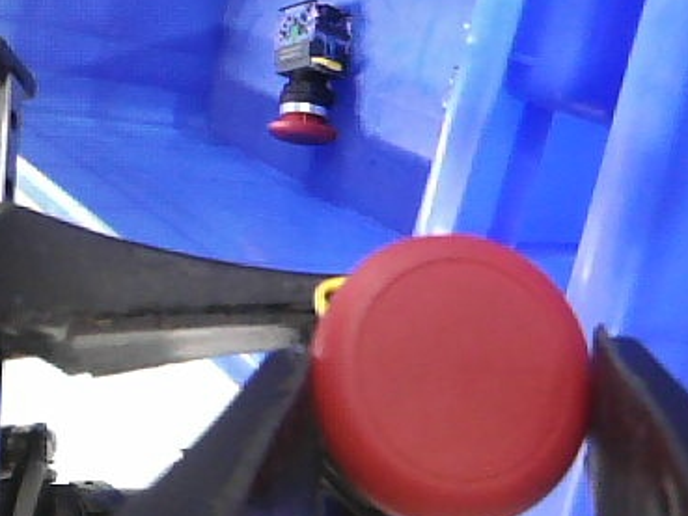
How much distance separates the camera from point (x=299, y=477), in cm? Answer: 10.6 cm
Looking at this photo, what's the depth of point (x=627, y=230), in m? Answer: 0.190 m
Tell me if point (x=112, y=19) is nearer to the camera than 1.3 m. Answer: yep
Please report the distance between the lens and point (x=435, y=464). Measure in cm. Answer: 10.4 cm
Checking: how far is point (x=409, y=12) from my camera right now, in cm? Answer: 48.6 cm
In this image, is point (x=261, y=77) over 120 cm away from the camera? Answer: nope
